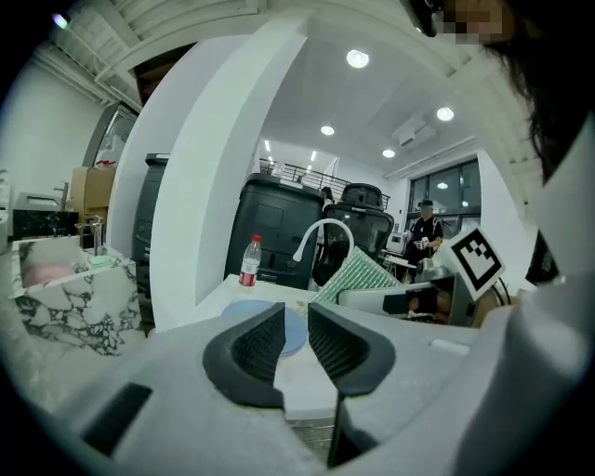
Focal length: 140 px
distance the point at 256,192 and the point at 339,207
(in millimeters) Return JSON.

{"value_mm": 588}

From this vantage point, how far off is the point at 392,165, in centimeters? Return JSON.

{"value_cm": 554.9}

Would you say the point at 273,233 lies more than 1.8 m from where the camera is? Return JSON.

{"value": false}

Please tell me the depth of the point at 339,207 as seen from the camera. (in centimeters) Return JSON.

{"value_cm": 98.9}

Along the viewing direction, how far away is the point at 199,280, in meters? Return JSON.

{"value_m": 0.401}

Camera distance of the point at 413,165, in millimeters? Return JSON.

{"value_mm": 4555}

